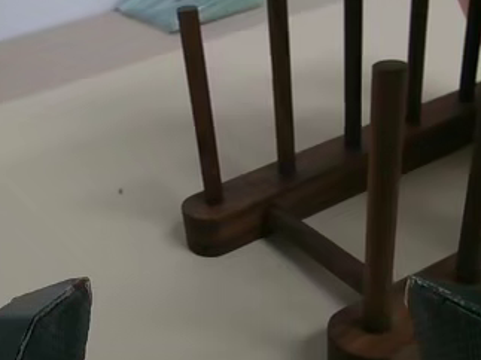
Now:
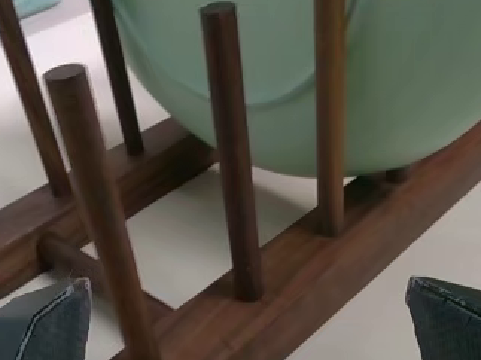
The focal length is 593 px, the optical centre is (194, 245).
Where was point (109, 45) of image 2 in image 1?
[352, 41]
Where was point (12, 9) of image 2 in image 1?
[283, 9]
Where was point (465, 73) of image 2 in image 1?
out of view
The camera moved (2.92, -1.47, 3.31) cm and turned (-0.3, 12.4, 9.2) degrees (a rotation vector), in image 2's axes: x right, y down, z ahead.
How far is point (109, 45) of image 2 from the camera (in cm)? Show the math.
In image 1: (352, 41)
Lens distortion: small
Corrected for the turn = (352, 41) rotated by (0.3, -12.4, -9.2) degrees = (187, 31)
Parallax in x = 187 - 109 = 78 px
Pixels from centre = 187 - 194 = -7 px
Depth = (focal length × move right - pixels from centre × move ahead) / parallax = (593 × 2.92 - (-7) × 3.31) / 78 = (1731.56 - (-23.17)) / 78 = 1754.73 / 78 = 22.5 cm
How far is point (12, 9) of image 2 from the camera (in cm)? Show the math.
In image 1: (283, 9)
Lens distortion: small
Corrected for the turn = (283, 9) rotated by (0.3, -12.4, -9.2) degrees = (115, 5)
Parallax in x = 115 - 12 = 103 px
Pixels from centre = 115 - 194 = -79 px
Depth = (focal length × move right - pixels from centre × move ahead) / parallax = (593 × 2.92 - (-79) × 3.31) / 103 = (1731.56 - (-261.49)) / 103 = 1993.05 / 103 = 19.3 cm
